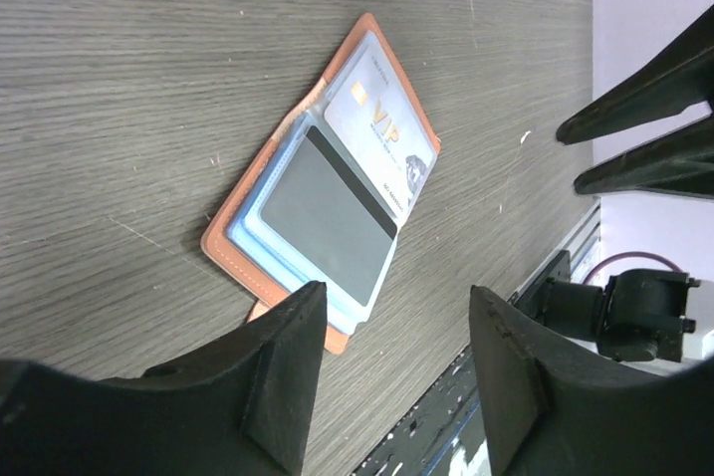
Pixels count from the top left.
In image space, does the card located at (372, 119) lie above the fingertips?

yes

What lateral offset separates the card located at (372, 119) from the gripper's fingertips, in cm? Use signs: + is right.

-1.4

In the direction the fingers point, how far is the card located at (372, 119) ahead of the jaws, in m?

0.115

